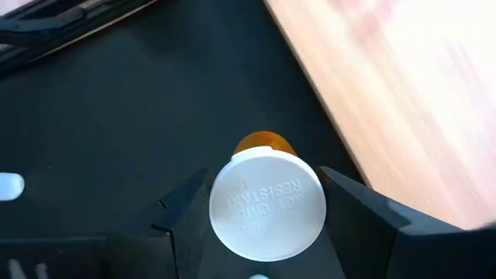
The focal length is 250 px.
**Question:** Before the grasp: does the white cap at (267, 198) fit within a 7 centimeters grip aperture?
**Answer:** Yes.

**Question:** So how far away from us is the white cap at (267, 198) in this picture (cm)? Just the number.
**Answer:** 9.2

